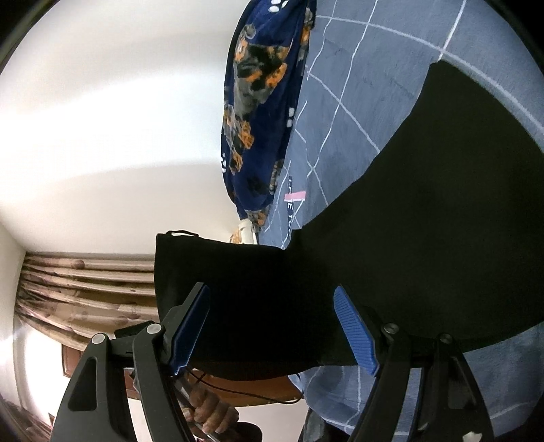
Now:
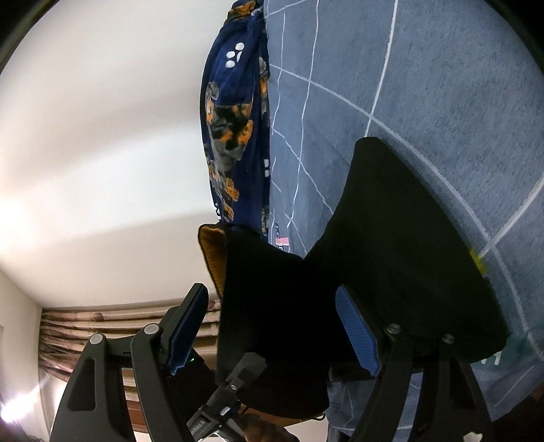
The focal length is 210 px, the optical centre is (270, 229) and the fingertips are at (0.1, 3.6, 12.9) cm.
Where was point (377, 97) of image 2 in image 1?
[451, 35]
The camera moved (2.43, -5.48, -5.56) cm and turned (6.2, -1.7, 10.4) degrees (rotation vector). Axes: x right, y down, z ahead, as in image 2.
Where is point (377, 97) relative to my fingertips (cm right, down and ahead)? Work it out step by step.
Match in image 1: (451, 35)
Lens distortion: too large to triangulate
Estimated depth: about 11.7 cm
Right of the camera: about 7.9 cm
Down from the camera: about -9.8 cm
From the fingertips = (right, down, depth) - fingertips = (7.9, -9.8, 11.7) - (0.1, 3.6, 12.9) = (7.8, -13.4, -1.2) cm
Would the fingertips close on that exact spot? no
